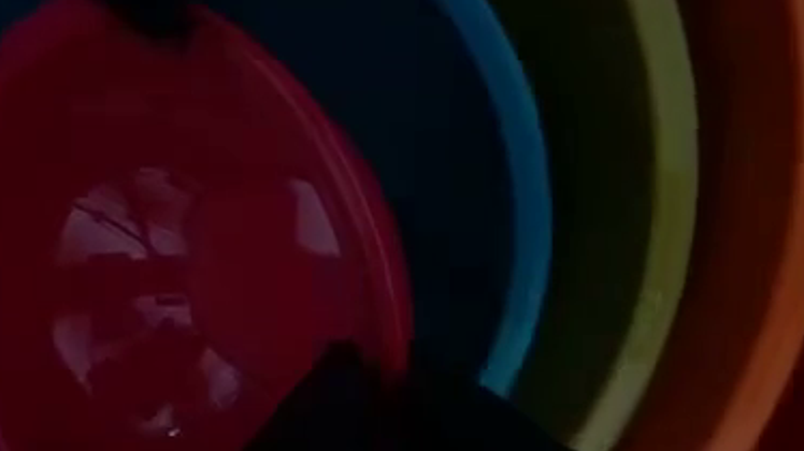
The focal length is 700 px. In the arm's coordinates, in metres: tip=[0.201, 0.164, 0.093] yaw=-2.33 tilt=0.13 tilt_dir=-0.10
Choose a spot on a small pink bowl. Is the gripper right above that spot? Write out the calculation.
Small pink bowl: pixel (162, 284)
Going straight down, the gripper lands at: (381, 331)
Error right in the picture ≈ -0.044 m
Error up in the picture ≈ 0.003 m
Picture right, in the arm's axes = (cos(yaw), sin(yaw)) = (cos(-2.33), sin(-2.33)) = (-0.688, -0.725)
Picture up, in the arm's axes = (-sin(yaw), cos(yaw)) = (0.725, -0.688)
Move = error right * picture right + error up * picture up = -0.044 * (-0.688, -0.725) + 0.003 * (0.725, -0.688) = (0.032, 0.030) m
Target = tip + move = (0.201, 0.164) + (0.032, 0.030) = (0.233, 0.194) m
Distance to move = sqrt(0.032^2 + 0.030^2) = 0.044 m
Lined up (within 0.02 m)? 0.044 >= 0.02, so no
